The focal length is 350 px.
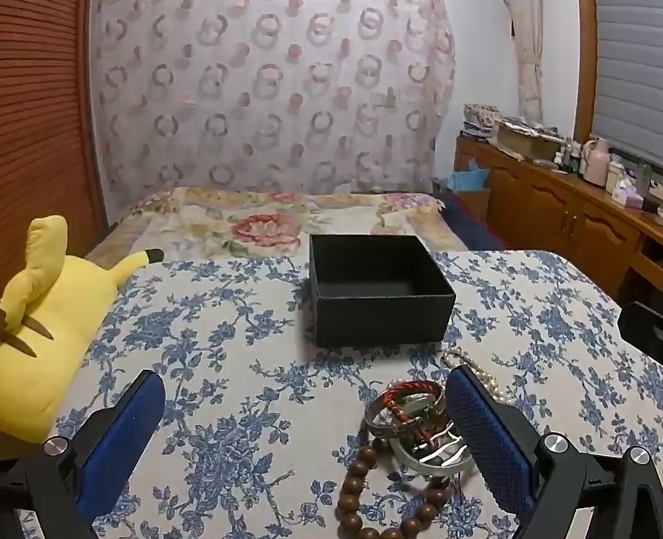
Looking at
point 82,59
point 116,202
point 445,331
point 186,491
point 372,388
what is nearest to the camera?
point 186,491

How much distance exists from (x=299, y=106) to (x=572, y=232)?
1.677 metres

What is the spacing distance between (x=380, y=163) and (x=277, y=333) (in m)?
2.093

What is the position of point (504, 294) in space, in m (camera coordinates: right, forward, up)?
(0.225, 0.413, -0.032)

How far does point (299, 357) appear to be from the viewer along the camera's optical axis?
0.308 meters

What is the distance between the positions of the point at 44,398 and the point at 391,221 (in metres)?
1.243

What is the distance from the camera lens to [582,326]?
35.6 cm

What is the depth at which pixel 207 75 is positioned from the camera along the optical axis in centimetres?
176.8

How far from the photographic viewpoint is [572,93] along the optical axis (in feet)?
5.068

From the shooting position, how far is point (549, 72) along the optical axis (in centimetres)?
167.2

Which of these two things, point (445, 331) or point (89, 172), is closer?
point (445, 331)

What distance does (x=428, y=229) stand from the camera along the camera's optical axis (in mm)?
1297

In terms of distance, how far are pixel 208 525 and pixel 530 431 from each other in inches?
7.75

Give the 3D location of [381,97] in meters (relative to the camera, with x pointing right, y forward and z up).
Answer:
(0.333, 2.026, 1.094)

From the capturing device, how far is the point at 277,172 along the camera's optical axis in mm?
2161

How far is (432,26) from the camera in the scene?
1.817 meters

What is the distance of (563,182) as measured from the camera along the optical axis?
1.369 meters

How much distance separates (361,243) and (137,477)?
0.327 meters

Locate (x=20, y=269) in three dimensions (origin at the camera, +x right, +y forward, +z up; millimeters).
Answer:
(-796, 634, 3)

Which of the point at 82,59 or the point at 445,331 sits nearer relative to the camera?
the point at 445,331

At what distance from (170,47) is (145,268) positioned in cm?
192.1

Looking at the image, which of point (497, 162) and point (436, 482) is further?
point (497, 162)

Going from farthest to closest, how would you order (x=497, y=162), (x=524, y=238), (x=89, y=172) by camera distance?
(x=497, y=162)
(x=524, y=238)
(x=89, y=172)
